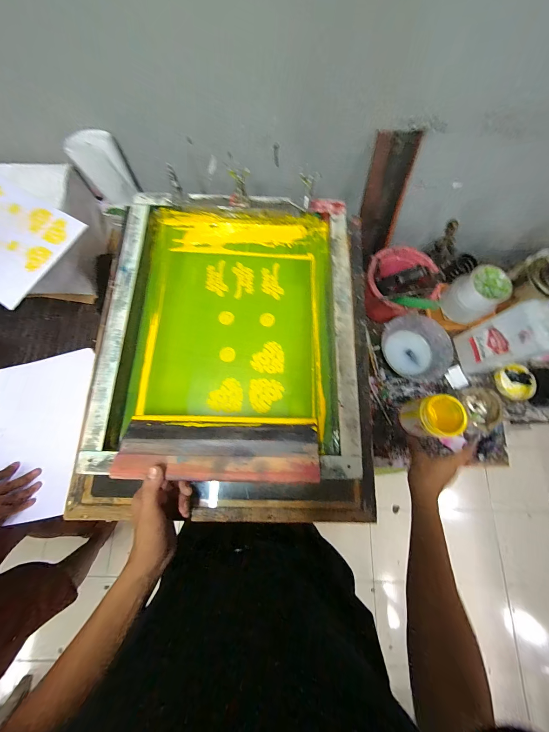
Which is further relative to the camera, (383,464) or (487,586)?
(487,586)

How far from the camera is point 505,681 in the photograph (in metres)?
1.069

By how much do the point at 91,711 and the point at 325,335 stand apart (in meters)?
0.649

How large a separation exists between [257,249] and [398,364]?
0.406 m

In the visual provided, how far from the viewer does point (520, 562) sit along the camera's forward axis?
4.191ft

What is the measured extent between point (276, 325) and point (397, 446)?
387 millimetres

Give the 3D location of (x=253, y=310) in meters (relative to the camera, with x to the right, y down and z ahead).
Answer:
(-0.039, -0.103, 0.489)

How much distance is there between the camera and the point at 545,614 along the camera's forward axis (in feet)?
3.966

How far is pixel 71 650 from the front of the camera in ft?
0.951

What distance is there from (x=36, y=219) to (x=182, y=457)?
0.587m

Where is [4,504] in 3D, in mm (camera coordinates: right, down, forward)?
(-474, 244, 460)

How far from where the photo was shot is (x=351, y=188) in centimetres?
64.2

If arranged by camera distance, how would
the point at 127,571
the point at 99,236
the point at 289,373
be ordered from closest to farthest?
the point at 127,571
the point at 289,373
the point at 99,236

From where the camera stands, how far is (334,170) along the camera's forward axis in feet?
2.039

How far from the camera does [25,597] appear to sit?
0.593 m

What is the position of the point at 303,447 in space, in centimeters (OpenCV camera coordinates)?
(4.1, 11.8, 37.8)

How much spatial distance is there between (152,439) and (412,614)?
437mm

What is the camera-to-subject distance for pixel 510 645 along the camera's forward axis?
1097 millimetres

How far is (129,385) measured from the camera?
1.450ft

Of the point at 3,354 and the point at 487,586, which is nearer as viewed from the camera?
the point at 3,354

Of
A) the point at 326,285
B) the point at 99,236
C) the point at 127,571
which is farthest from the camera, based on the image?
the point at 99,236

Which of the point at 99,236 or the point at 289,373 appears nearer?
the point at 289,373

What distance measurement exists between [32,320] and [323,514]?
796mm
